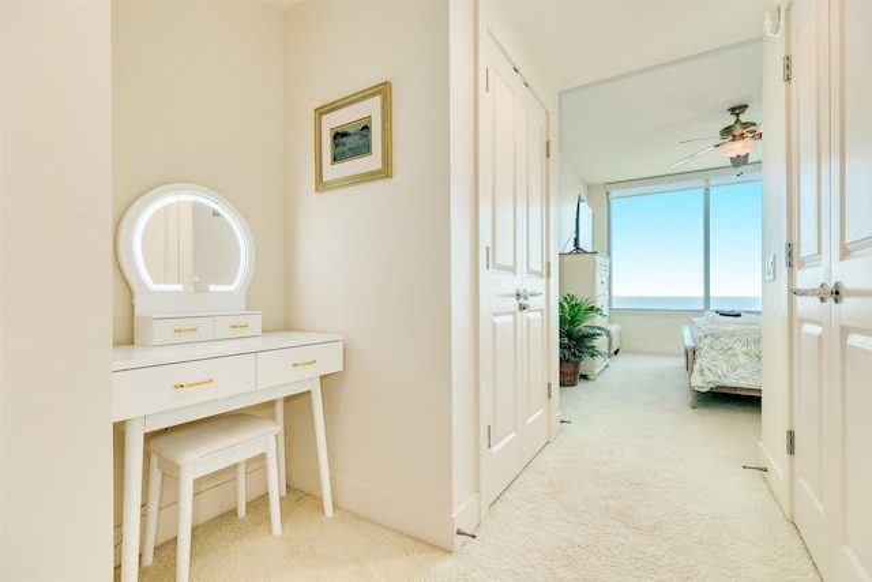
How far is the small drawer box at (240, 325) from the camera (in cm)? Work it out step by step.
Edges: (213, 327), (262, 323)
Real size ≈ 20.5 cm
Size in pixels = sqrt((262 - 213)^2 + (327 - 323)^2) = 49 px
Focal length ≈ 400 px
Depth = focal length * real size / size in pixels = 400 * 20.5 / 49 = 167.3 cm
